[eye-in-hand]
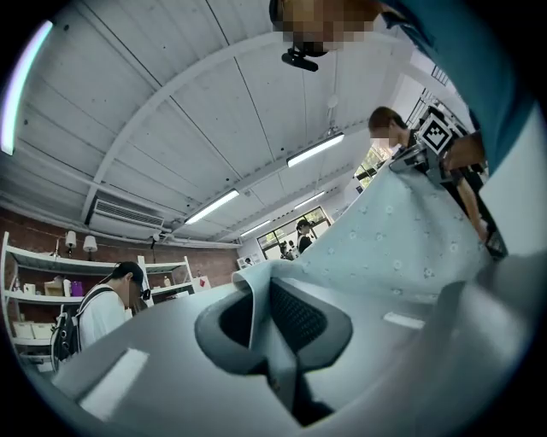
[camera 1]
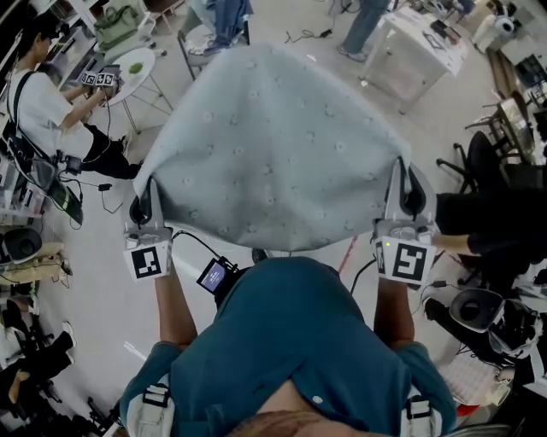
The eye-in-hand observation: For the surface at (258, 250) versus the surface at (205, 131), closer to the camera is the surface at (205, 131).
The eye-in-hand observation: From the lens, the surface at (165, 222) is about 235 cm away.
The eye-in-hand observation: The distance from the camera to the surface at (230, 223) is 399 cm.
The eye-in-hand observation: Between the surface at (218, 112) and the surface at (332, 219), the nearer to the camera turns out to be the surface at (218, 112).
